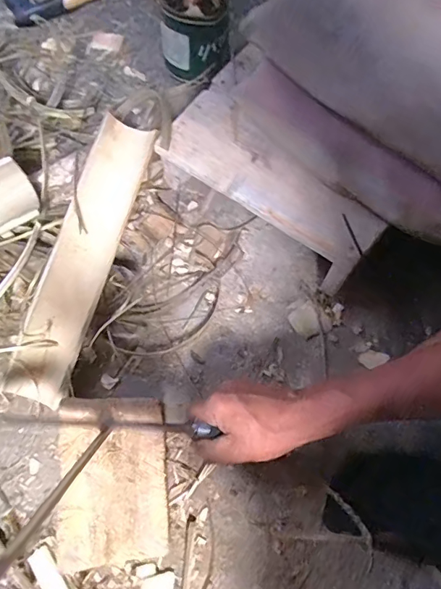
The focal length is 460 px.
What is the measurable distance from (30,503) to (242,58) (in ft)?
1.92

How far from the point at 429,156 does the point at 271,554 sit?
0.45 m

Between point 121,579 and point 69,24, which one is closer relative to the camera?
point 121,579

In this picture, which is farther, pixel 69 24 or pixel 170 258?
pixel 69 24

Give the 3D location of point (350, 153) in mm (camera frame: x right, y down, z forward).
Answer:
(135, -147, 494)

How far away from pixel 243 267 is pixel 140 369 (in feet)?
0.61

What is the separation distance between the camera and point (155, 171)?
62.4 cm

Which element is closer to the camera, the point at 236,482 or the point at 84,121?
the point at 236,482

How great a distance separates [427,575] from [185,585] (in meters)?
0.25

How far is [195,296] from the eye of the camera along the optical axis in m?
0.58

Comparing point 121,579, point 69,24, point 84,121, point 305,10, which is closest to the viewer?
point 121,579

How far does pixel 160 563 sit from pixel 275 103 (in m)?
0.51

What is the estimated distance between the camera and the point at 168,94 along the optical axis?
2.256ft

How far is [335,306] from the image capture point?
579 mm

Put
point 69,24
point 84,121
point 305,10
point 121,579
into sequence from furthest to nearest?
point 69,24, point 84,121, point 305,10, point 121,579

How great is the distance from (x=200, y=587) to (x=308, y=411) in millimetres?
235

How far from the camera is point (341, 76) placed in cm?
49.6

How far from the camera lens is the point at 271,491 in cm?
51.1

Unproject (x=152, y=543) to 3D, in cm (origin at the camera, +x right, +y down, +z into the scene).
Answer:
(-6.9, 25.2, 45.2)

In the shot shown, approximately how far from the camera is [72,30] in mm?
696

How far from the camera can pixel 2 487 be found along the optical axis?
490mm

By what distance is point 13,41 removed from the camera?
0.67 meters

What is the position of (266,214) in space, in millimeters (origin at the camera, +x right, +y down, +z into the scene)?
(51, -90, 523)
